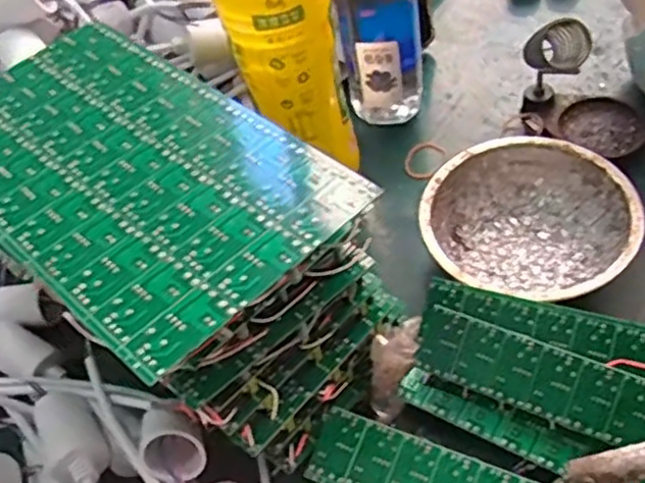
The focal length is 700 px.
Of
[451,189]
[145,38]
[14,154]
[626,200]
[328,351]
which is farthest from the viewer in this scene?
[145,38]

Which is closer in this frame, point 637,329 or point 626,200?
point 637,329

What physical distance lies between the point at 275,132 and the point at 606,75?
34.0cm

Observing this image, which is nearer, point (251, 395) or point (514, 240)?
point (251, 395)

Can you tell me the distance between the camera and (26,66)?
36.5 cm

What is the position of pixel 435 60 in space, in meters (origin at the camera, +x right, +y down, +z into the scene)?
(0.092, -0.145, 0.566)

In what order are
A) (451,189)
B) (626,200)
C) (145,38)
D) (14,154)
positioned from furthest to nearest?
(145,38)
(451,189)
(626,200)
(14,154)

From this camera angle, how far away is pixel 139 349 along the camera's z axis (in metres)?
0.241

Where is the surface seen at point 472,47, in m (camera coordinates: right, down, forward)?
(0.124, -0.159, 0.575)

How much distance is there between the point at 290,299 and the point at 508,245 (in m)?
0.170

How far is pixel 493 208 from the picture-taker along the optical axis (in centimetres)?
45.8

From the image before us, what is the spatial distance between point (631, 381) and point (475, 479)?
91 mm

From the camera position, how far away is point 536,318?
366mm

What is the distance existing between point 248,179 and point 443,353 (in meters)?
0.148

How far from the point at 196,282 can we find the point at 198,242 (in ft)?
0.064

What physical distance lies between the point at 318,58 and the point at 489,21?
0.242 m

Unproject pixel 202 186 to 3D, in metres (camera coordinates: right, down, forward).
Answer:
(-0.048, -0.022, 0.290)

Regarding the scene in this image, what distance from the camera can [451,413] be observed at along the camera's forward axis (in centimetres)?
36.4

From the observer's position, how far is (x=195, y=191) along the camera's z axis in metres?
0.289

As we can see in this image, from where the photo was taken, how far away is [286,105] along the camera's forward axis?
0.434m

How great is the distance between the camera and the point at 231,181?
288mm

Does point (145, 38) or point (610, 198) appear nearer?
point (610, 198)

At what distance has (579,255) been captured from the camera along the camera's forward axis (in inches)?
16.77
